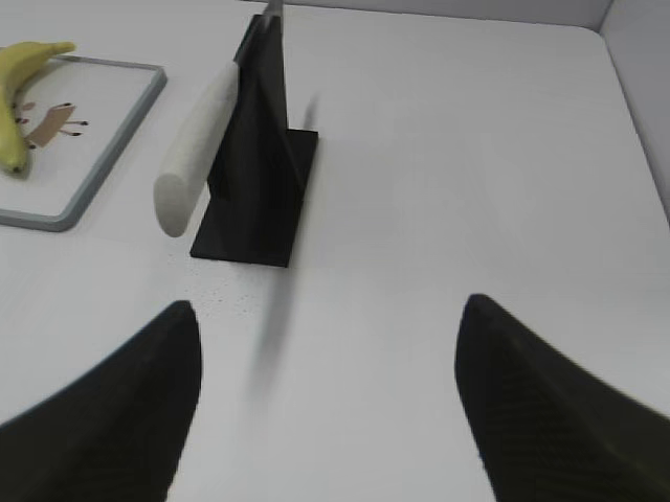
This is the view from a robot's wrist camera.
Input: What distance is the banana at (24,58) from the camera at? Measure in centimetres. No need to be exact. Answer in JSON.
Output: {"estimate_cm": 51}
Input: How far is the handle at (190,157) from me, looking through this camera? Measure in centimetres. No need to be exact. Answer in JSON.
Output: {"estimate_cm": 26}
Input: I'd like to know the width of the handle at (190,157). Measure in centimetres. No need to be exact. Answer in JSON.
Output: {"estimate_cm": 2}
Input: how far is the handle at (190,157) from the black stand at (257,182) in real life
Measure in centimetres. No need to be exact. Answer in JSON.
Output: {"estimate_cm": 12}
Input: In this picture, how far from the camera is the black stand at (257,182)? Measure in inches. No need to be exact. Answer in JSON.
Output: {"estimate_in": 15}
